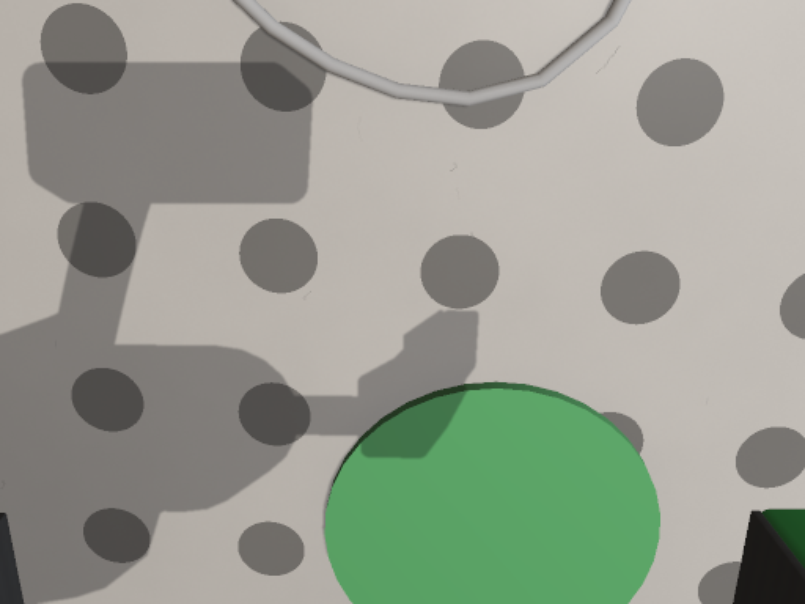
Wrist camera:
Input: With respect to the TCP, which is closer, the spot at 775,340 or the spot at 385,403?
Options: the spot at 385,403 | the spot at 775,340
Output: the spot at 385,403
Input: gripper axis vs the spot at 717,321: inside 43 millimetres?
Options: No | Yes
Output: No
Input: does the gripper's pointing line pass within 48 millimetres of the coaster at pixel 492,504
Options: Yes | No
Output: No
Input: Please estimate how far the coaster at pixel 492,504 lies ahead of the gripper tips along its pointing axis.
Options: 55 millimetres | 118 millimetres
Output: 118 millimetres
